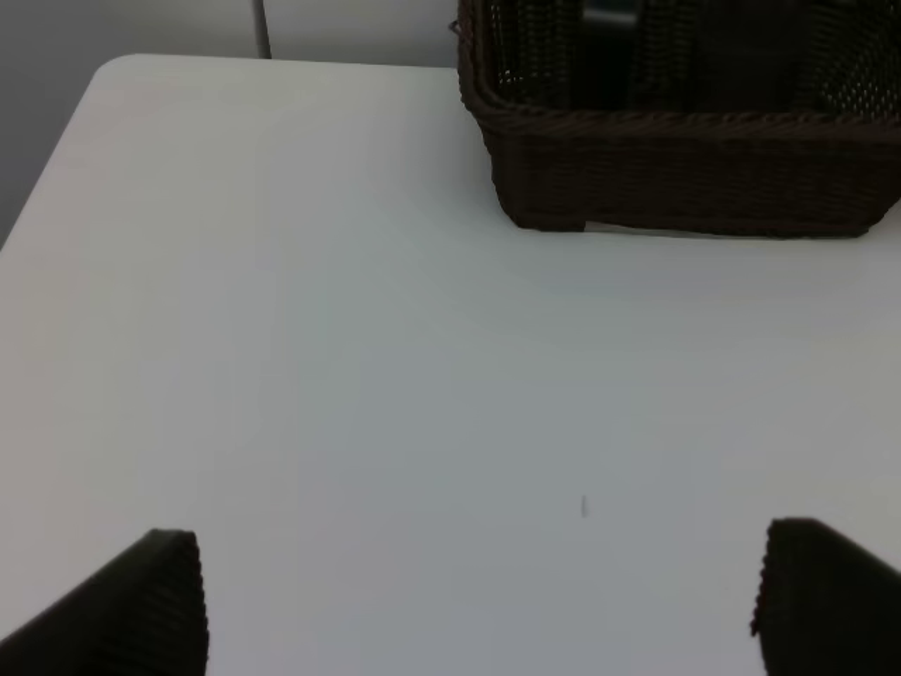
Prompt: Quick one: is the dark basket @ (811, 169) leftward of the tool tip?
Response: Nope

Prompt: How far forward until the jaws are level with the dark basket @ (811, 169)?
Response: Approximately 379 mm

